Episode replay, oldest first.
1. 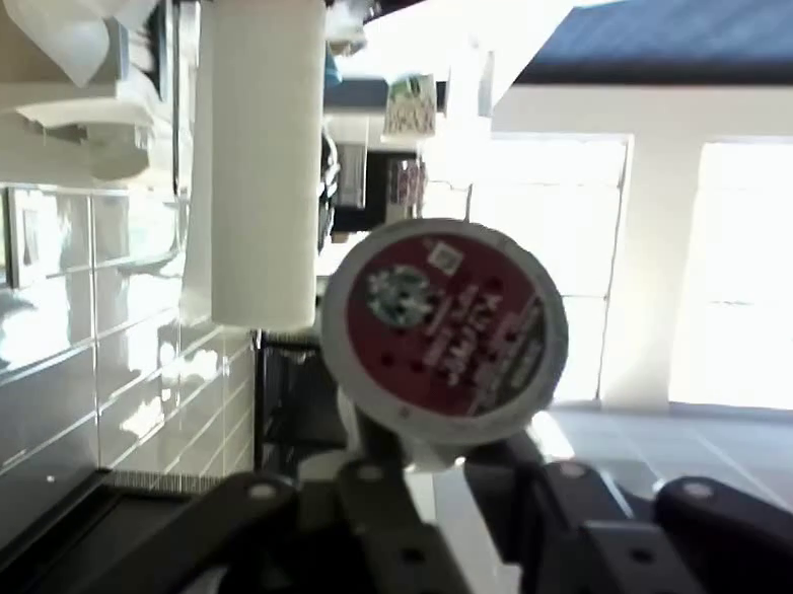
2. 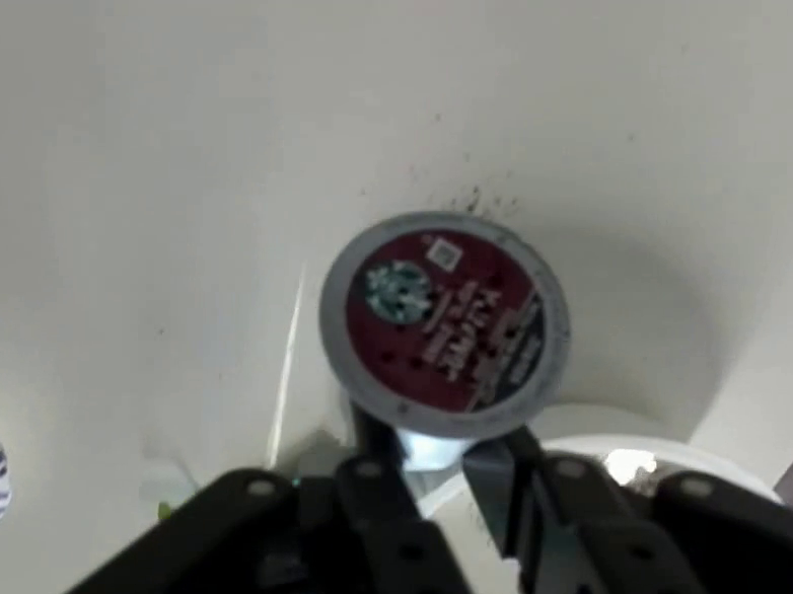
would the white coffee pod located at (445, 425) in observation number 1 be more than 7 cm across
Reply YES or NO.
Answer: NO.
